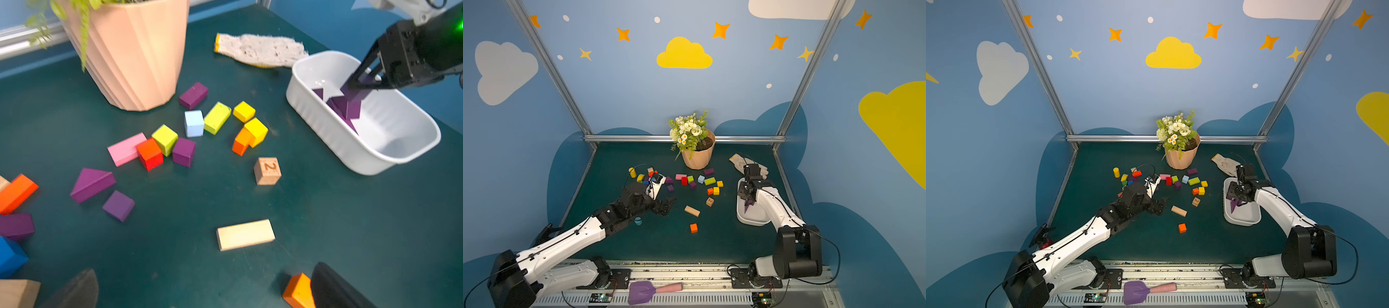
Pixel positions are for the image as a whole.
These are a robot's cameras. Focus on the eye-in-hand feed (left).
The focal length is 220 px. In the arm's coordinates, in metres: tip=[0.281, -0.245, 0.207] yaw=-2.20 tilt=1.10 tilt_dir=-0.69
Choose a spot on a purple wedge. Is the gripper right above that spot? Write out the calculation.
Purple wedge: at (92, 184)
Going straight down, the gripper lands at: (186, 298)
Error right in the image ≈ -0.131 m
Error up in the image ≈ 0.120 m
Image right, in the arm's axes = (cos(yaw), sin(yaw)) = (cos(-2.20), sin(-2.20)) = (-0.589, -0.808)
Image up, in the arm's axes = (-sin(yaw), cos(yaw)) = (0.808, -0.589)
Move = error right × image right + error up × image up = -0.131 × (-0.589, -0.808) + 0.120 × (0.808, -0.589) = (0.174, 0.035) m
New position = tip + move = (0.281, -0.245) + (0.174, 0.035) = (0.455, -0.210) m
Distance to move = √(0.174² + 0.035²) = 0.177 m
Lined up (within 0.02 m)? 0.177 ≥ 0.02, so no
